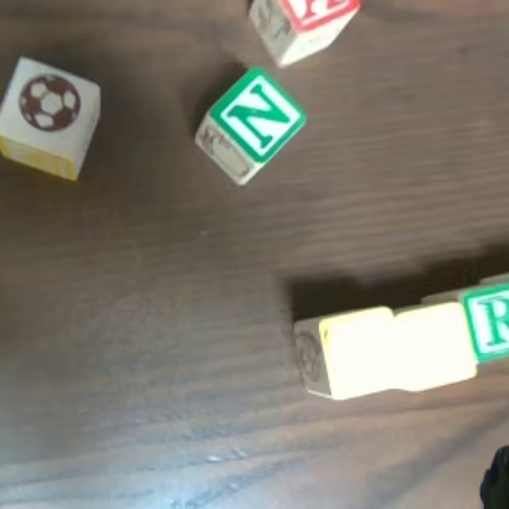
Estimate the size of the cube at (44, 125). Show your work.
Actual size ≈ 3.6 cm
Edges: (30, 165), (64, 72)
Apparent size = √((64 - 30)² + (165 - 72)²) = 99 px
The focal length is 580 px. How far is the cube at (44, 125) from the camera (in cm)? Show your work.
Depth = focal length · actual size / apparent size = 580 · 3.6 / 99 = 21.1 cm
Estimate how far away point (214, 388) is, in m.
0.236
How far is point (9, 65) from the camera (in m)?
0.236
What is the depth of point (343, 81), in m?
0.261
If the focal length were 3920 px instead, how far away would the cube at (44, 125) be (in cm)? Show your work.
Depth = focal length · actual size / apparent size = 3920 · 3.6 / 99 = 142.5 cm
